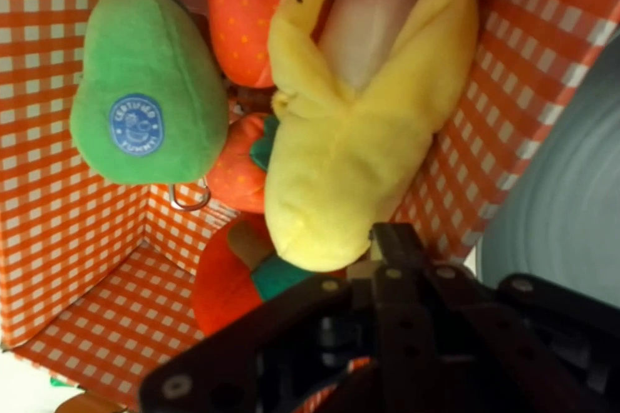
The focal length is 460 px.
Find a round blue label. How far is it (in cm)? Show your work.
Location: (136, 113)
Endpoints: (133, 94), (139, 156)
Apparent span = √((139 - 133)² + (156 - 94)²) = 62 px
Real span ≈ 2.5 cm
Distance = focal length × real span / apparent span = 460 × 2.5 / 62 = 18.5 cm
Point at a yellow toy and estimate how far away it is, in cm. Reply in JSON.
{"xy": [352, 142], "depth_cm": 17.5}
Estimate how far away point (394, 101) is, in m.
0.170
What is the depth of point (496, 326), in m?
0.097
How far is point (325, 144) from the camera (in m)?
0.176
